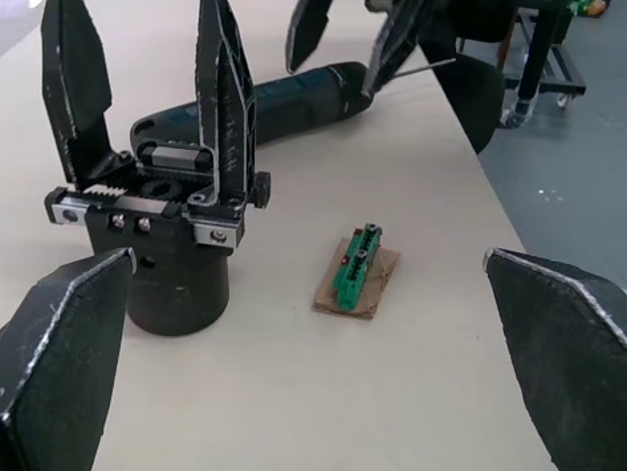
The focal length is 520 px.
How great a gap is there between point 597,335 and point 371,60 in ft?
0.92

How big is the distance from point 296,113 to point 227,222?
0.18 metres

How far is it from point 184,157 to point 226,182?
1.37 inches

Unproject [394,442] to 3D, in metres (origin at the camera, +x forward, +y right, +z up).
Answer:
(0.189, 0.029, -0.074)

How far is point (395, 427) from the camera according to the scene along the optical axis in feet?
0.64

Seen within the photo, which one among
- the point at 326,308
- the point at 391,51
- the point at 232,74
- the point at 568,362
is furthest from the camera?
the point at 391,51

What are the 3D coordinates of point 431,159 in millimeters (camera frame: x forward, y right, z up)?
(346, 75, 49)

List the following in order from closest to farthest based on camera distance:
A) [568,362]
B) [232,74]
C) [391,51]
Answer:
[568,362], [232,74], [391,51]

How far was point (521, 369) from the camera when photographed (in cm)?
9.2

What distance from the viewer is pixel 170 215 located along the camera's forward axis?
0.590 feet

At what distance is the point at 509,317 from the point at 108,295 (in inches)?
2.74

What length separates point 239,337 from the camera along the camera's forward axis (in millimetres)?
224

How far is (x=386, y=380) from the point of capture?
0.21 m

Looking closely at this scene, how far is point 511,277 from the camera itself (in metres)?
0.10

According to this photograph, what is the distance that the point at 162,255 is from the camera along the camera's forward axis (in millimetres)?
183

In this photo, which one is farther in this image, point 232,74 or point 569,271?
point 232,74

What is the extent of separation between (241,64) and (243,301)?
11.1cm

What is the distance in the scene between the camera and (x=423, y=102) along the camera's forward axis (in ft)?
1.35

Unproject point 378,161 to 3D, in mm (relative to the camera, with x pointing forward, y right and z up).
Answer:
(341, 41, 48)

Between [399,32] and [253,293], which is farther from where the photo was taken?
[399,32]

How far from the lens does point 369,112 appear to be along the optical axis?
1.299 feet

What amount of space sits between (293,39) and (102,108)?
21.6 cm

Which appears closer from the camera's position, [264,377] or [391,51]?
[264,377]
